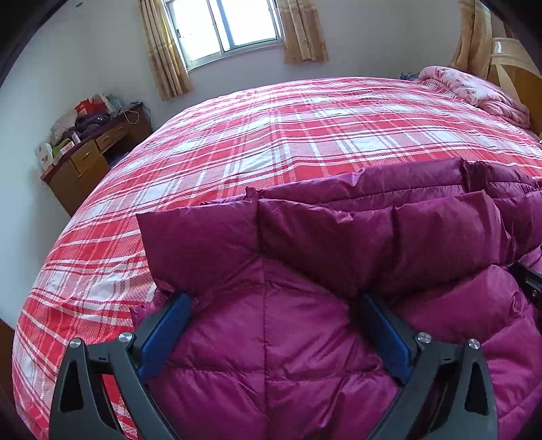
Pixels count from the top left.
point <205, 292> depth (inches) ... 4.3
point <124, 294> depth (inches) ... 6.2
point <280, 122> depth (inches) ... 14.4
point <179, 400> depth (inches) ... 2.6
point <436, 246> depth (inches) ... 3.2
